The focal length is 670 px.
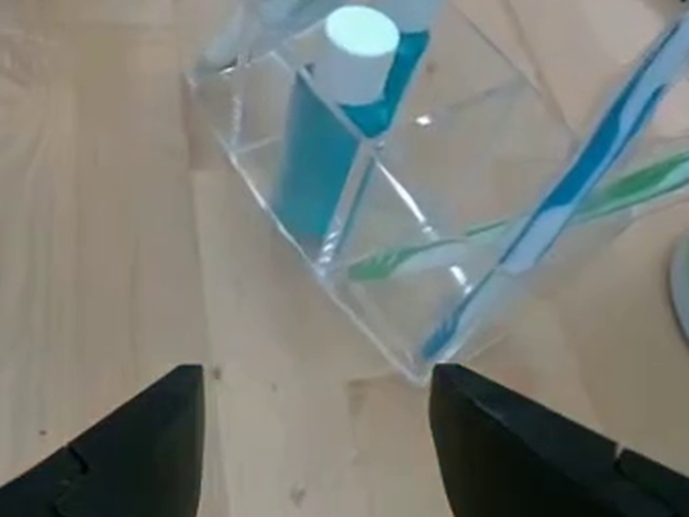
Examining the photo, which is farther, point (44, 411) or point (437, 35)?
point (437, 35)

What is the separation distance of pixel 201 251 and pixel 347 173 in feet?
0.233

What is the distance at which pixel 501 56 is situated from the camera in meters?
0.361

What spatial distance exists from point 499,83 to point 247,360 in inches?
7.98

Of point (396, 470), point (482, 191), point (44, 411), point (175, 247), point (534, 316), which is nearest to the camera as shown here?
point (44, 411)

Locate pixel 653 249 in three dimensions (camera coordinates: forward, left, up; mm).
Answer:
(310, -133, 4)

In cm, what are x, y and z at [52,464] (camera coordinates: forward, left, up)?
(6.5, 3.0, -2.2)

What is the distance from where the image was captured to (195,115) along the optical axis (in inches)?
11.47

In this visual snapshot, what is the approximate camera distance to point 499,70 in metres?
0.354

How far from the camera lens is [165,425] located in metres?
0.077

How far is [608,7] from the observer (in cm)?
40.7

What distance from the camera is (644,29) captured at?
15.81 inches

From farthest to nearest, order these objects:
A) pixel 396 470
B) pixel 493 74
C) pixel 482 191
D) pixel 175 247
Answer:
1. pixel 493 74
2. pixel 482 191
3. pixel 175 247
4. pixel 396 470

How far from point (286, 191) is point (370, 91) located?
2.45 inches

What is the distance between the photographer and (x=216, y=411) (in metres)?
0.222

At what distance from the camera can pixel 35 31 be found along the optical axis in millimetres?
296

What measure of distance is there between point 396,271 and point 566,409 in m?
0.081

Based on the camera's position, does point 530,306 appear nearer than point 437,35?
Yes

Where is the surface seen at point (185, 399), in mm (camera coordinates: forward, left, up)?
(87, 22, -19)

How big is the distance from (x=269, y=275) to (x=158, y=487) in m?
0.186

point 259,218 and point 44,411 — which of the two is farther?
point 259,218

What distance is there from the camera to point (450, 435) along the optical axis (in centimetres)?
10.0

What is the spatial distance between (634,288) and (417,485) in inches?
5.29
